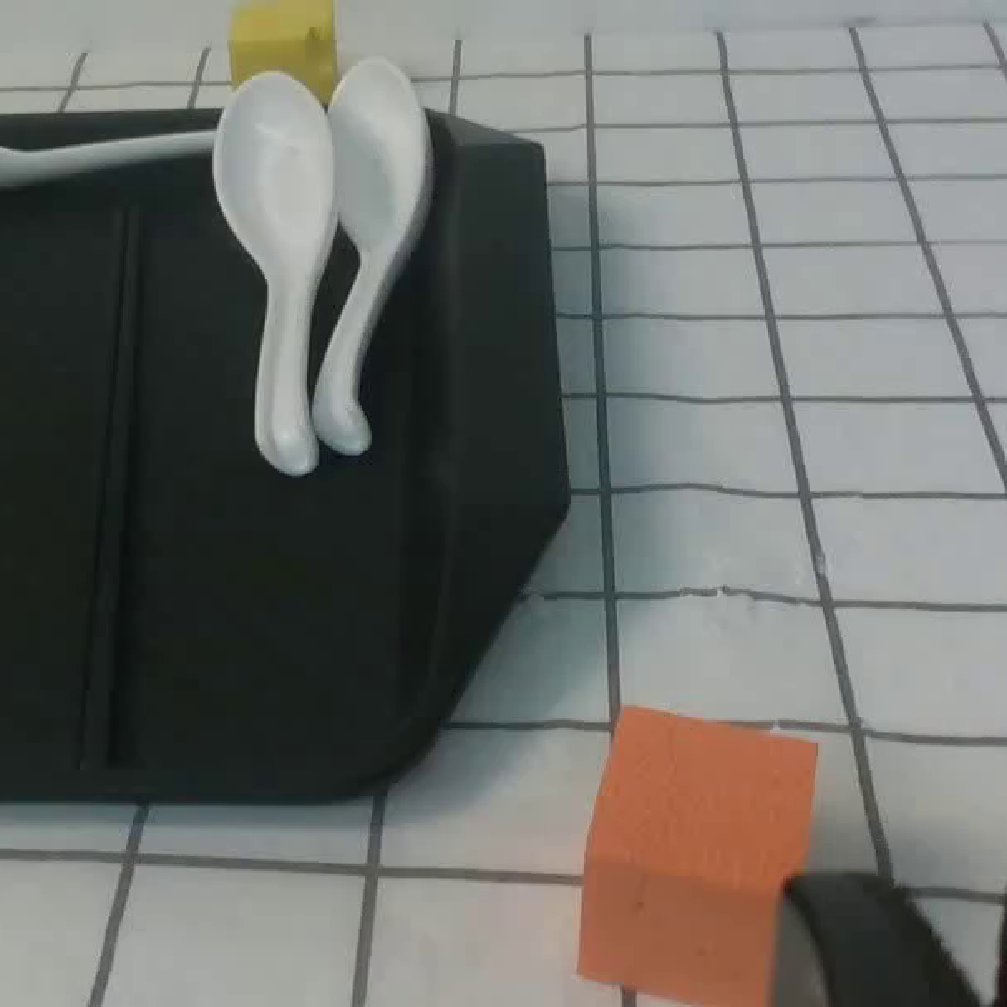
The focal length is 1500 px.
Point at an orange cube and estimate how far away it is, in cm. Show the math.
Position in the image: (695, 856)
Edges: (663, 1000), (724, 723)
Size in pixels = √((724 − 663)² + (1000 − 723)²) = 284 px
Real size ≈ 4.7 cm
Distance = focal length × real size ÷ size in pixels = 1500 × 4.7 ÷ 284 = 24.8 cm
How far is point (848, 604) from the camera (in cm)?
31.8
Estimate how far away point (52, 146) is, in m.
0.482
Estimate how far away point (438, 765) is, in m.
0.293
